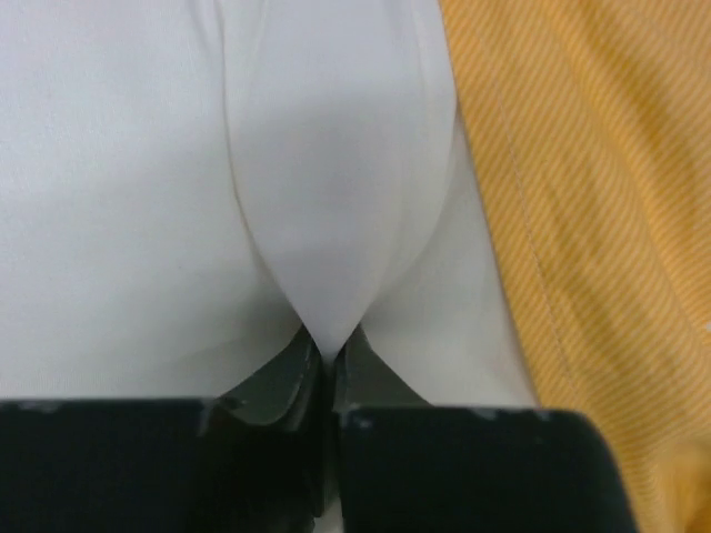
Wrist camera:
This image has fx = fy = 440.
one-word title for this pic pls Fabric
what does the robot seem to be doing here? It seems to be handling cloth, maybe folding or moving a white piece of fabric.
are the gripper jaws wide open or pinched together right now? They're pinched together at the tips.
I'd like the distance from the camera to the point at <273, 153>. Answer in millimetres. It's roughly 139mm from the lens.
